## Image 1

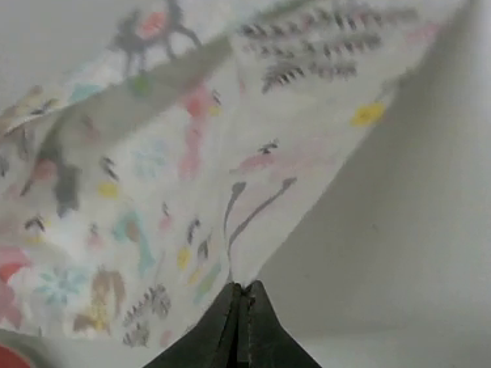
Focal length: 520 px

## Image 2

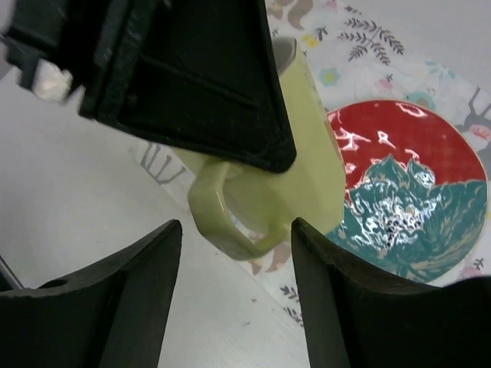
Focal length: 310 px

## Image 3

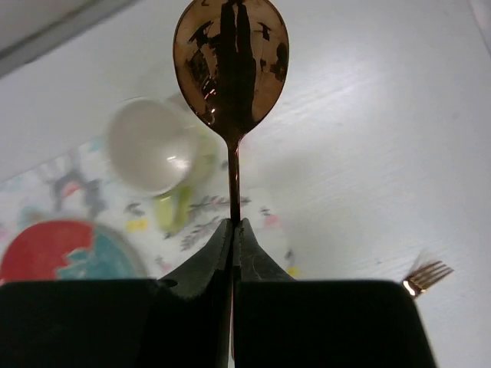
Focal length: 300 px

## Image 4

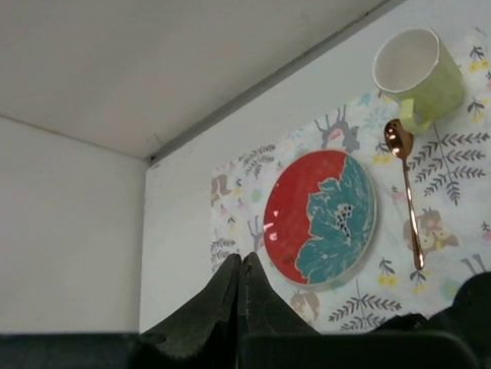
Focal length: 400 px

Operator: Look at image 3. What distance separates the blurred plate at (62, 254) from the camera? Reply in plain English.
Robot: The blurred plate at (62, 254) sits about 15.1 inches away.
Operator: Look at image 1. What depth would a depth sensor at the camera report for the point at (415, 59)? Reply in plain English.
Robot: About 11.8 inches from the camera.
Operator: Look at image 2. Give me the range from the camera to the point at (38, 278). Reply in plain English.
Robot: Depth: 16.0 inches.
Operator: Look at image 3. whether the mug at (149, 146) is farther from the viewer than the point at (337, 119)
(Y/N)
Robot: N
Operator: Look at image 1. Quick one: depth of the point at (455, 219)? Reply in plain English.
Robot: Its depth is about 11.4 inches.
